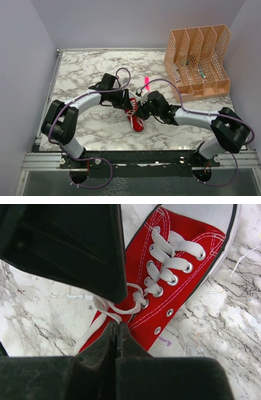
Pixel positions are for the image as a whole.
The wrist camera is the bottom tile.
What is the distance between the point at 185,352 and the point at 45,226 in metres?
0.173

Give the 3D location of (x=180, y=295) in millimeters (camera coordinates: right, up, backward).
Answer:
(43, 5, -153)

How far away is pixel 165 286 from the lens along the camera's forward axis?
14.8cm

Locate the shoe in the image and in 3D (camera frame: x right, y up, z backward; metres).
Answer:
[179,298], at (0.043, 0.003, -0.154)

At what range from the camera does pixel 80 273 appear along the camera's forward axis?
109 mm

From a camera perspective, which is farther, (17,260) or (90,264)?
(90,264)

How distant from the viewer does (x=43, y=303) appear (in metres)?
0.242

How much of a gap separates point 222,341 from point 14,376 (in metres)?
0.193

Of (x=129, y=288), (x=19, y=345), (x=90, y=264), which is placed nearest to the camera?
(x=90, y=264)

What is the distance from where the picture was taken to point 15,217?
2.79 inches

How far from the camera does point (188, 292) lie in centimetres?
15.8

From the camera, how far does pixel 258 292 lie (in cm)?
17.8

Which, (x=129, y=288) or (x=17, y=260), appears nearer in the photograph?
(x=17, y=260)

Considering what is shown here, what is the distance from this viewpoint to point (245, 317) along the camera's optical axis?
0.588 feet

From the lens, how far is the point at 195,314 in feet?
0.628

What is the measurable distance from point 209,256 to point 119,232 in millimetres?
92

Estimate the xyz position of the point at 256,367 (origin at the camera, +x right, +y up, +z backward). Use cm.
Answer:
(12.3, -6.4, -17.4)
